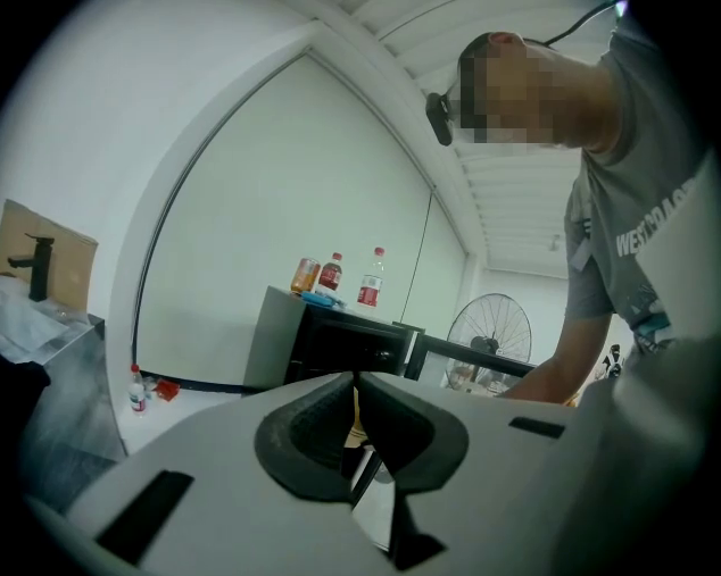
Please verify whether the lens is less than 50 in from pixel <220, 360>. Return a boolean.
True
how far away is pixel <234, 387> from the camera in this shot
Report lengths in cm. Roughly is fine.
About 67 cm.
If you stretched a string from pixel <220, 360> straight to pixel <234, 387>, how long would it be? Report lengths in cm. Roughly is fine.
About 18 cm.
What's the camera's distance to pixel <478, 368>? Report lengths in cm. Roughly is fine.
About 38 cm.
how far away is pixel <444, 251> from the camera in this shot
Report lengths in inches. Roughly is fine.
About 79 in.
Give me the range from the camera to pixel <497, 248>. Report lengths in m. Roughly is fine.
About 2.72 m.
